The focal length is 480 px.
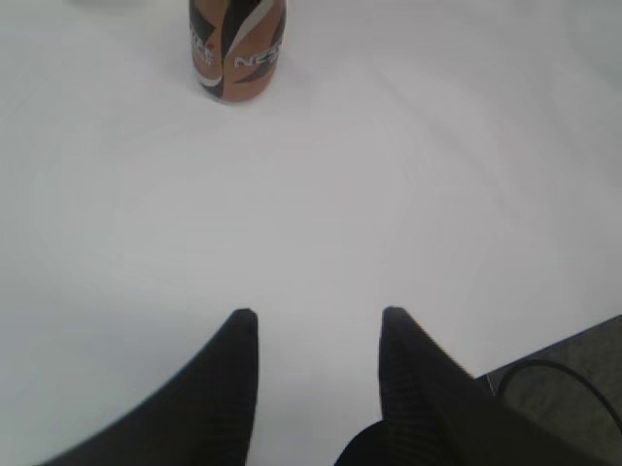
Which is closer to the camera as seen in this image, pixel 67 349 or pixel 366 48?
pixel 67 349

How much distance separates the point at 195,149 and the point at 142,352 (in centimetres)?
13.9

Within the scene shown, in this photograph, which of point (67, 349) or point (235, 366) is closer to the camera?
point (235, 366)

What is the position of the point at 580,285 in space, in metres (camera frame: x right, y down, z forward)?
(0.211, 0.054, 0.378)

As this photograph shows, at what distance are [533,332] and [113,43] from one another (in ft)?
1.218

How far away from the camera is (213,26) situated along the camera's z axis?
10.44 inches

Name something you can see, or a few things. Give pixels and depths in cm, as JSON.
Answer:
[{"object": "coffee bottle", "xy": [238, 48], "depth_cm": 27.7}]

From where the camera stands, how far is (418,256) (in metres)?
0.354

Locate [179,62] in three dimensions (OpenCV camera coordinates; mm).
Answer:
(-95, -111, 345)

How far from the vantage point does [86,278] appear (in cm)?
30.4

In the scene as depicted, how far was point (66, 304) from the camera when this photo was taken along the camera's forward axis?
299mm

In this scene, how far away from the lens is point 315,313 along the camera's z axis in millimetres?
330

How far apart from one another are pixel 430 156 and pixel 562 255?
0.429 ft

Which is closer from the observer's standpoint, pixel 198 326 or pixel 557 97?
pixel 198 326

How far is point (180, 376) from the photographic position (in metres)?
0.087

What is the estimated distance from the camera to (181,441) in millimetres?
66

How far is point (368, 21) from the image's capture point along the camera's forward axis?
1.262 feet

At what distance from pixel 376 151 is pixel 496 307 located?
147mm
